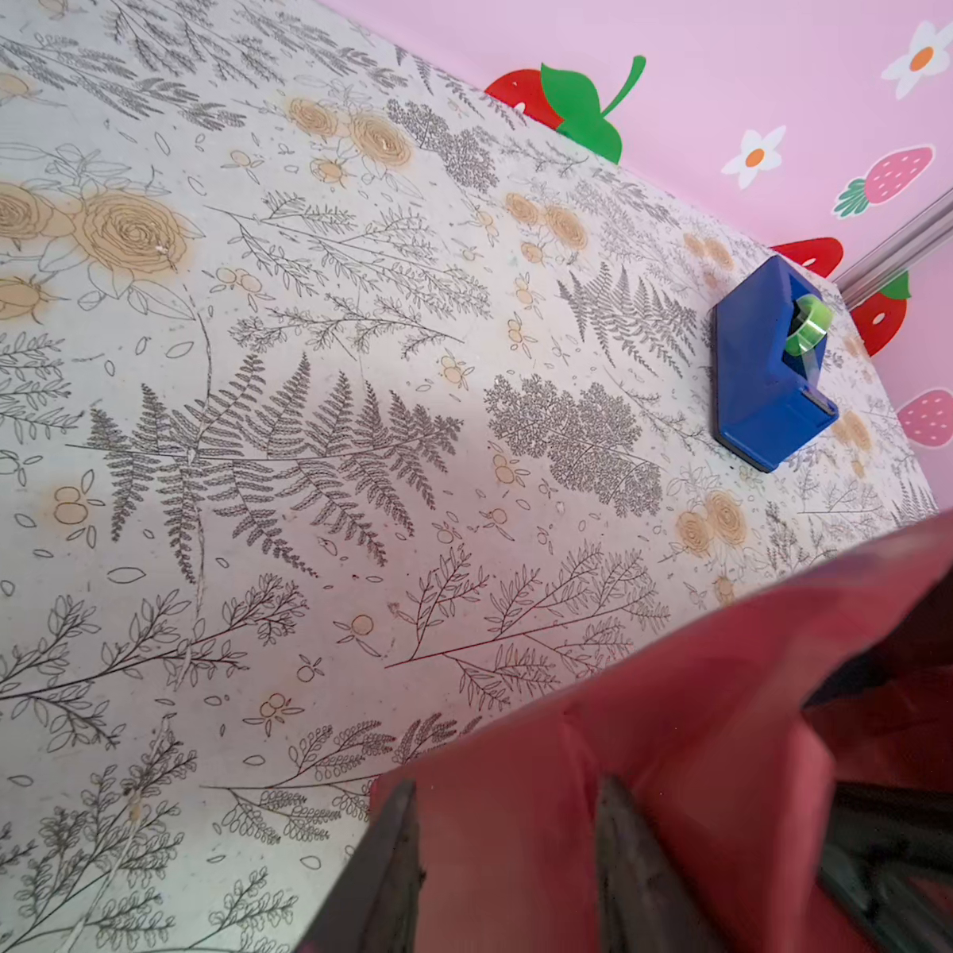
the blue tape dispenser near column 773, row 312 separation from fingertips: 41.7 cm
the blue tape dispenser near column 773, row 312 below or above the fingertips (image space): above
